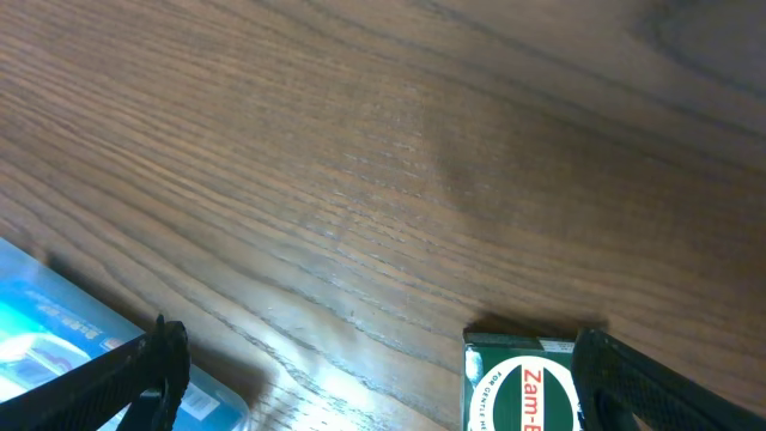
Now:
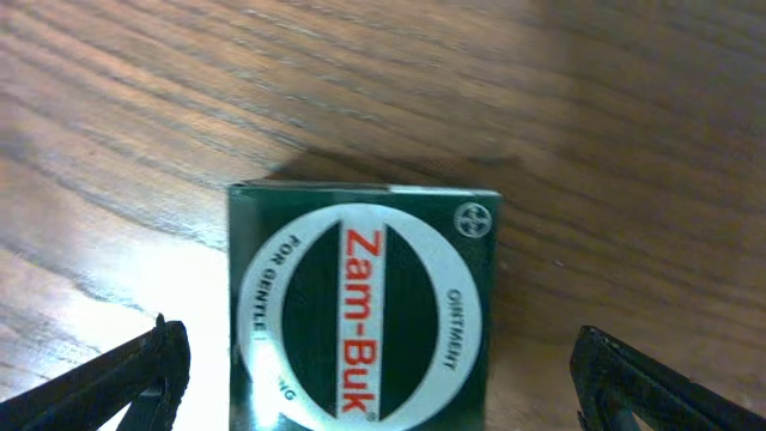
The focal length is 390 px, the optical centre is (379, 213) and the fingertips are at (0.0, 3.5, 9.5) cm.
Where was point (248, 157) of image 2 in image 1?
[455, 317]
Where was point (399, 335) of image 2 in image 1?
[552, 423]
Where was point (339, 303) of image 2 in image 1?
[521, 406]
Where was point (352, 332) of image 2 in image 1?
[528, 421]
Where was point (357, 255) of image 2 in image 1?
[530, 381]
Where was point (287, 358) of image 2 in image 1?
out of view
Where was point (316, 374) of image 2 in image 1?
out of view
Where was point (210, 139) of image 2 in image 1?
[435, 307]
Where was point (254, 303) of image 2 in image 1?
[480, 403]
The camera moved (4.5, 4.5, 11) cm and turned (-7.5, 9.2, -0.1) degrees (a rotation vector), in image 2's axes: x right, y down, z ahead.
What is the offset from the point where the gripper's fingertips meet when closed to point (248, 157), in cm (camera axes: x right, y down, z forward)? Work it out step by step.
Same point in image 1: (455, 317)
Lens distortion: small
With the camera's turn undone = (455, 317) rotated by (7.5, -9.2, 0.1) degrees = (390, 263)
Parallax in x = 390 − 248 = 142 px
Pixels from centre = 390 − 379 = 11 px
Depth = (focal length × move right − pixels from centre × move ahead) / parallax = (390 × 4.5 − 11 × 11) / 142 = (1755 − 121) / 142 = 1634 / 142 = 11.5 cm
Right of the camera = (x − centre x) × depth / focal length = (248 − 379) × 11.5 / 390 = -3.9 cm
Down from the camera = (y − centre y) × depth / focal length = (157 − 213) × 11.5 / 390 = -1.7 cm
From the fingertips = (right, down, depth) − fingertips = (-3.9, -1.7, 11.5) − (0.0, 3.5, 9.5) = (-3.9, -5.2, 2.0) cm
Between the fingers? no
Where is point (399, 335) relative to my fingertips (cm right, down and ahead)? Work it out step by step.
Same point in image 1: (552, 423)
Lens distortion: too large to triangulate
Depth ≈ 8.8 cm
Right of the camera = (x − centre x) × depth / focal length = (399 − 379) × 8.8 / 390 = 0.5 cm
Down from the camera = (y − centre y) × depth / focal length = (335 − 213) × 8.8 / 390 = 2.8 cm
From the fingertips = (right, down, depth) − fingertips = (0.5, 2.8, 8.8) − (0.0, 3.5, 9.5) = (0.5, -0.7, -0.7) cm
Between the fingers? yes
